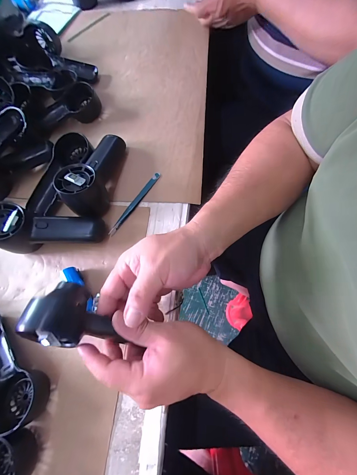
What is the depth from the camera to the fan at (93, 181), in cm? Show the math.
Opposite edges: (107, 134), (82, 216)
Real span across the view: about 13.5 cm
Apparent span = sqrt((107 - 82)^2 + (216 - 134)^2) = 86 px
Focal length: about 220 px
Depth = focal length * real span / apparent span = 220 * 13.5 / 86 = 34.5 cm
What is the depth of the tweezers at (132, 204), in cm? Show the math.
Opposite edges: (159, 173), (109, 235)
Real span across the view: about 13.0 cm
Apparent span = sqrt((159 - 109)^2 + (235 - 173)^2) = 80 px
Depth = focal length * real span / apparent span = 220 * 13.0 / 80 = 35.8 cm
